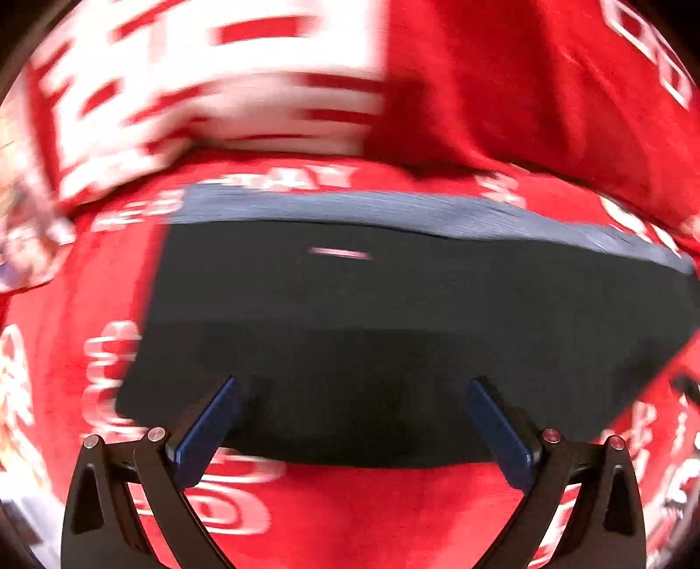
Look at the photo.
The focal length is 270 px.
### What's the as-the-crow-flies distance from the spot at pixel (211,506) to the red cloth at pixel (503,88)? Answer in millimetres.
378

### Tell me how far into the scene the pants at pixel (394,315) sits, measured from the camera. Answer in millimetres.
173

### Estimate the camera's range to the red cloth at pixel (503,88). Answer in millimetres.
148

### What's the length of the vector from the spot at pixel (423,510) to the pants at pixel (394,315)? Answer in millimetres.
132

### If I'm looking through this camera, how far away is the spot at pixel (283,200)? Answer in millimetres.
181

